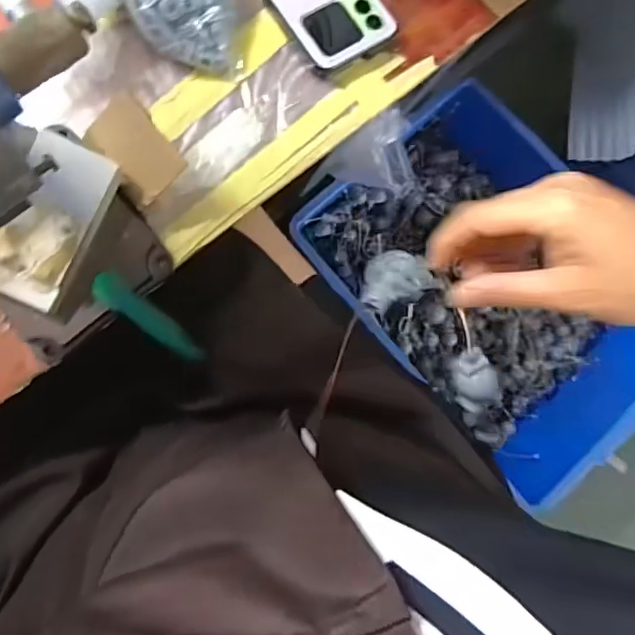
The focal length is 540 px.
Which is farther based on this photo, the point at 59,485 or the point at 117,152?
the point at 59,485

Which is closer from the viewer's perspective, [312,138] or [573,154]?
[312,138]

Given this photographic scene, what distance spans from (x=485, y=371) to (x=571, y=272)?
0.301 feet

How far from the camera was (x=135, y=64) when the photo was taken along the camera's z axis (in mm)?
392

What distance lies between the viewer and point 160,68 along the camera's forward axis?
39.6 cm

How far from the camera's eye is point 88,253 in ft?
1.149

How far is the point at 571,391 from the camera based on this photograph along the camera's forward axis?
1.084m

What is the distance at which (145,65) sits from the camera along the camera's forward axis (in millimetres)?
394

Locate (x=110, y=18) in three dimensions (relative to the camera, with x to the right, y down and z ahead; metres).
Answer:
(-0.162, -0.235, 0.374)

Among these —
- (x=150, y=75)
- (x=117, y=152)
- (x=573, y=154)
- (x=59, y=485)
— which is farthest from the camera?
(x=573, y=154)

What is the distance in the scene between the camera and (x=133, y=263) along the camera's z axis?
1.164 ft

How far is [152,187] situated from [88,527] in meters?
0.264

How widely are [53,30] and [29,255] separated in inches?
6.79

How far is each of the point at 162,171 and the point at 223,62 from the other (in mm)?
110

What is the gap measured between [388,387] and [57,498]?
0.917 feet

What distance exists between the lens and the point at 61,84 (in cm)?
38.2

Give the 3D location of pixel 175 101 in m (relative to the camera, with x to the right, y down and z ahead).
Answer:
(-0.111, -0.171, 0.396)

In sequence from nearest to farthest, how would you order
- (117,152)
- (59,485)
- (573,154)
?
(117,152) → (59,485) → (573,154)

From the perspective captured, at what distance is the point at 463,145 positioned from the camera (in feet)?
3.380

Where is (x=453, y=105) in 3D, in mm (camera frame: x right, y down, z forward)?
(239, -383, 976)

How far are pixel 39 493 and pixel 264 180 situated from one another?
1.010 ft

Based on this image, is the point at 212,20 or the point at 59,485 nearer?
the point at 212,20

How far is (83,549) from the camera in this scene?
423 millimetres
